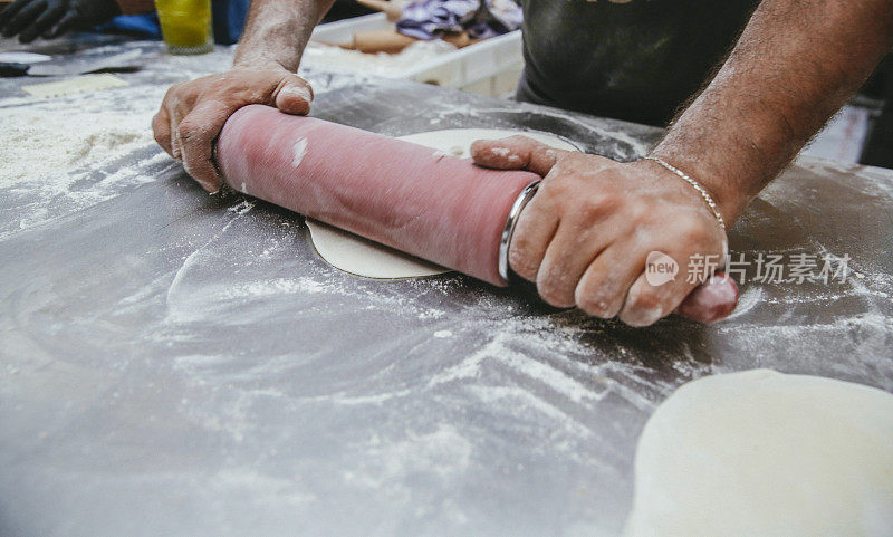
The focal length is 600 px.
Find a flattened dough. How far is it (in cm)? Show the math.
Pixel: (385, 256)
Edge pixels: (336, 267), (524, 131)
Size in pixels = sqrt((524 - 336)^2 + (267 - 131)^2) = 232 px
True size: about 17.7 cm
Depth = focal length * true size / size in pixels = 600 * 17.7 / 232 = 45.8 cm
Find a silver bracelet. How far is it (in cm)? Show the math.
Pixel: (693, 185)
Edge pixels: (649, 155), (725, 220)
Size in pixels = sqrt((725 - 649)^2 + (220 - 155)^2) = 100 px
True size: about 6.2 cm
Depth = focal length * true size / size in pixels = 600 * 6.2 / 100 = 37.2 cm
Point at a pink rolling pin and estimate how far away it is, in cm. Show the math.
Pixel: (399, 194)
Edge pixels: (220, 136), (733, 306)
Size in pixels = sqrt((733 - 220)^2 + (306 - 136)^2) = 540 px
True size: about 38.3 cm
Depth = focal length * true size / size in pixels = 600 * 38.3 / 540 = 42.6 cm
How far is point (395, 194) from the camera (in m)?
0.410
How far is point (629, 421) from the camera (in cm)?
32.1
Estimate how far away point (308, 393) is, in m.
0.336
